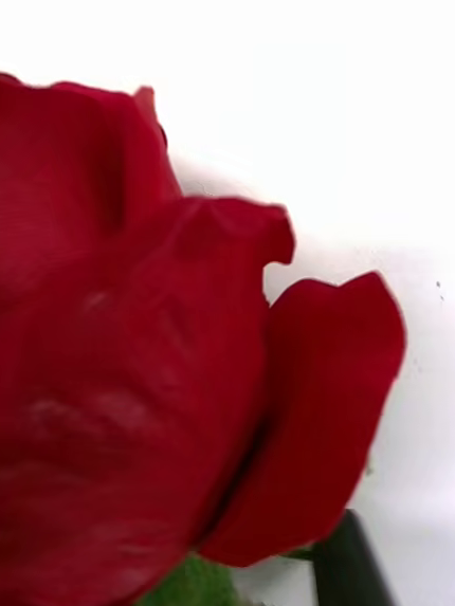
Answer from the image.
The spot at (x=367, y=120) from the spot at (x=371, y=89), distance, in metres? 0.006 m.
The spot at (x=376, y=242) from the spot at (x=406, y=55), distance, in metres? 0.040 m.
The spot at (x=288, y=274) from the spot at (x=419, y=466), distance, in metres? 0.065 m.
